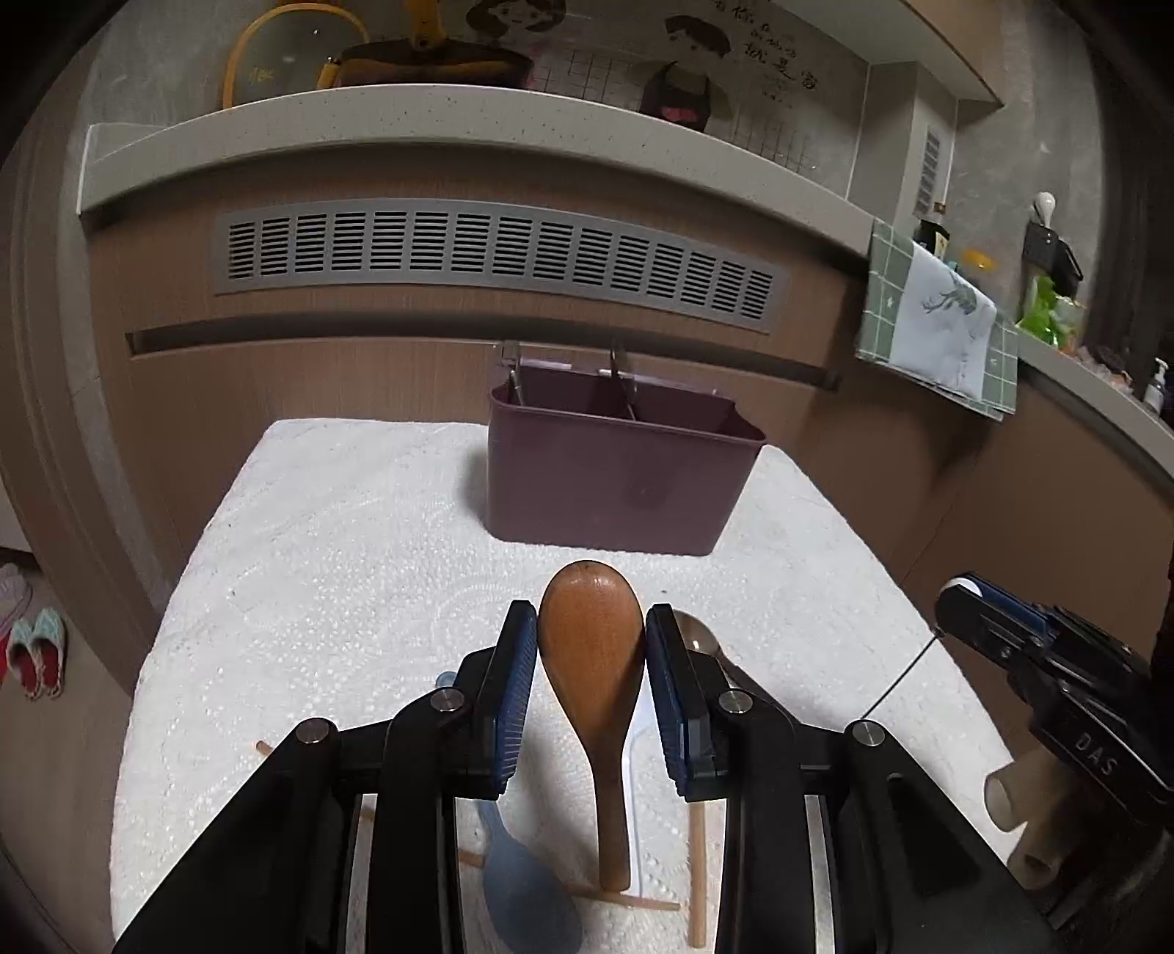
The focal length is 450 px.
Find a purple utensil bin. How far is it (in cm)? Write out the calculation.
Pixel: (577, 472)
Opposite edges: (488, 449), (749, 472)
Size in pixels = √((749 − 488)² + (472 − 449)²) = 262 px
True size ≈ 17.7 cm
Depth = focal length × true size ÷ size in pixels = 450 × 17.7 ÷ 262 = 30.4 cm
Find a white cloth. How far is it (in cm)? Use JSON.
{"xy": [344, 574], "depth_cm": 25.7}
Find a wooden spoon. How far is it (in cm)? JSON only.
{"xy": [588, 617], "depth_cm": 11.4}
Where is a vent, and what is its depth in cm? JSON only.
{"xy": [348, 240], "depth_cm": 31.1}
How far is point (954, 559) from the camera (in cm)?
68.1
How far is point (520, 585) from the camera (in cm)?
28.7
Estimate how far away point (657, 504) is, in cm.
31.1
